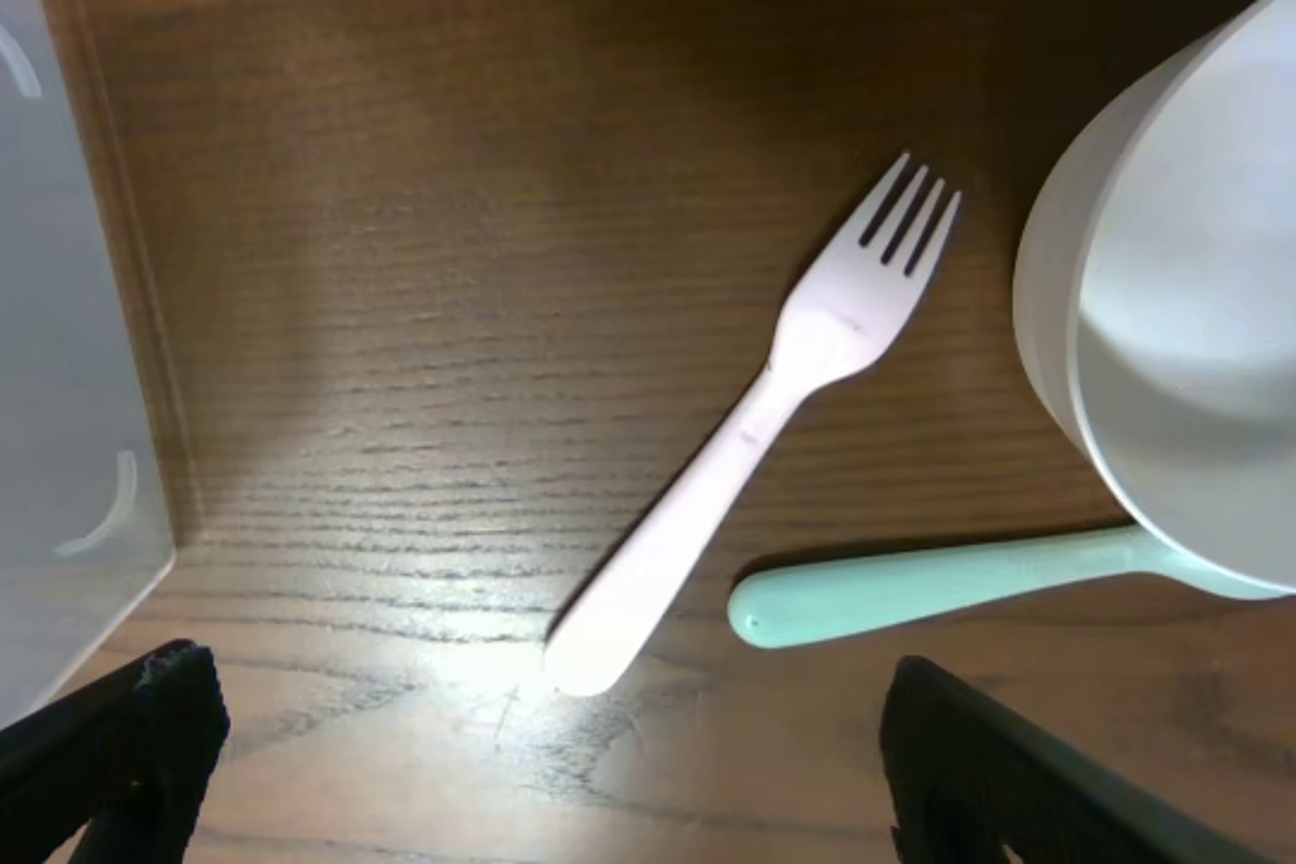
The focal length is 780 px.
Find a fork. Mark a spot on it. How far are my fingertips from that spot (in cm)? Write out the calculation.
Where the fingertips would meet: pixel (538, 714), depth: about 9.5 cm
Fork: pixel (860, 289), depth: about 17.6 cm
Forward = object depth - fingertip depth = 17.6 - 9.5 = 8.1 cm
Right of the fingertips: about 7.3 cm
Down from the fingertips: about -6.6 cm
Total distance = sqrt(forward^2 + right^2 + down^2) = sqrt(8.1^2 + 7.3^2 + (-6.6)^2) = 12.7 cm
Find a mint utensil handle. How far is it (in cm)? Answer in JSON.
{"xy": [805, 603], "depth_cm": 20.4}
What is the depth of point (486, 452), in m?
0.20
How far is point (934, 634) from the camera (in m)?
0.21
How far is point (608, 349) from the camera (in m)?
0.20
